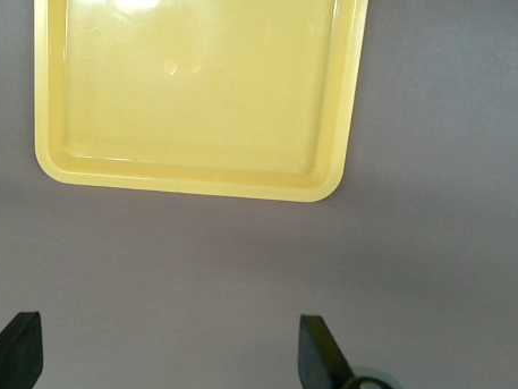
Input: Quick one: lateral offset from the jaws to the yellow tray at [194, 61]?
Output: right: 0.4 cm
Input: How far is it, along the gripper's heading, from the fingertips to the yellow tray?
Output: approx. 32.7 cm
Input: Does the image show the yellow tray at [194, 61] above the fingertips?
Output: yes
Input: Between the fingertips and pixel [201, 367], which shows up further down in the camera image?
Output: pixel [201, 367]
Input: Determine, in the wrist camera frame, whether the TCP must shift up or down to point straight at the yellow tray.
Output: up
